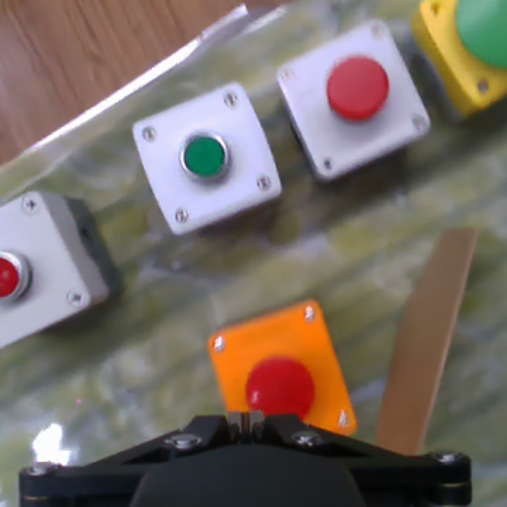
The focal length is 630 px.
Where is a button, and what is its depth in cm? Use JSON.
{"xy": [358, 79], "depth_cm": 34.7}
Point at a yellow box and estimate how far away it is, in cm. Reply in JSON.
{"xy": [480, 83], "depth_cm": 37.2}
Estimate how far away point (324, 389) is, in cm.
38.1
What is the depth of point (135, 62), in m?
1.321
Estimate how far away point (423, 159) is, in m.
0.440
